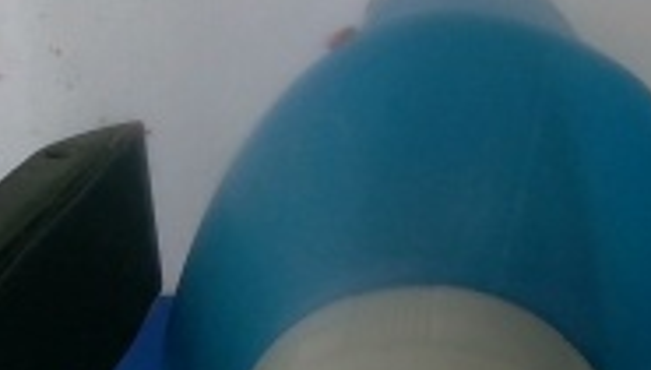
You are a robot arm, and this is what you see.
How far into the scene is point (5, 333), counting from the camera? Answer: 7.0 centimeters
Point (124, 213) is further than point (336, 259) by how much? Answer: 3.1 centimeters
Is point (494, 206) farther from the camera than point (599, 29), or is it the other way around? Answer: point (599, 29)
Camera distance of point (188, 121)? Answer: 23.2 centimeters
Distance from point (599, 29) to point (5, 333)? Answer: 18.2 centimeters
What's the depth of point (219, 273) in this frame? Answer: 7.2 centimeters
how far is it point (219, 273) to point (494, 206) Answer: 2.7 centimeters
